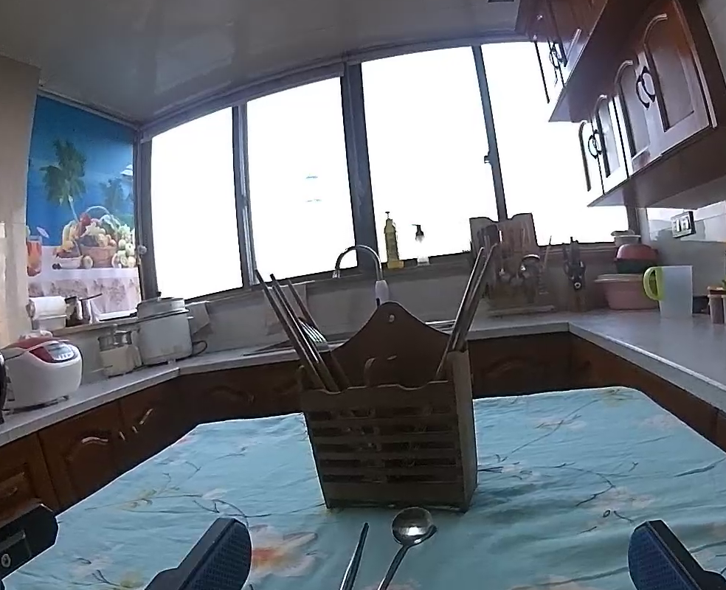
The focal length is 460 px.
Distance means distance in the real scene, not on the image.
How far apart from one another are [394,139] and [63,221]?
167.1 centimetres

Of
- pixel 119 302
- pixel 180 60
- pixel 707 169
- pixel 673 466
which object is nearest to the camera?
pixel 673 466

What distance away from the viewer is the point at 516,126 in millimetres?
2042

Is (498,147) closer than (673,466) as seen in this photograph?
No

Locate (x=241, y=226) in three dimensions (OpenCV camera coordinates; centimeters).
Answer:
(-64.5, -37.7, 234.8)

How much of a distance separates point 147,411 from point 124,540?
3.874ft

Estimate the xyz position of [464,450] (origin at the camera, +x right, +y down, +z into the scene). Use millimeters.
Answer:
(84, 130, 358)

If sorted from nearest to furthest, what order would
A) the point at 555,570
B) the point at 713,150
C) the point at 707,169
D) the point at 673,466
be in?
1. the point at 555,570
2. the point at 673,466
3. the point at 713,150
4. the point at 707,169

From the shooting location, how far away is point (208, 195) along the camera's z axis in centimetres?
241.2

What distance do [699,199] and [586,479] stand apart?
1.404 m

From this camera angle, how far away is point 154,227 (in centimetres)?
249.1

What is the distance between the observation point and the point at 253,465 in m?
0.546

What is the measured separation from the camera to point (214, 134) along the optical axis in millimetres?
2415

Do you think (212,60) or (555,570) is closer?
(555,570)

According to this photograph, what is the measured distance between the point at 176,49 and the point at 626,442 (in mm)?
2336

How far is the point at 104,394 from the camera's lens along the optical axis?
1242mm

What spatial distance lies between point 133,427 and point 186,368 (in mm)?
339

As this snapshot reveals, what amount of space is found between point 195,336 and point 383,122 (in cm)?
140.7

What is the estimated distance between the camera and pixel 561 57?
1424mm

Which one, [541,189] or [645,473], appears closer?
[645,473]

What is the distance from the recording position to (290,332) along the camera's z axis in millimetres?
416

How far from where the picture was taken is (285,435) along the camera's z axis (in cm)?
66.4

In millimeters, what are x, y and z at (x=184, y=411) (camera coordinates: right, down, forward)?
(-700, 412, 1623)
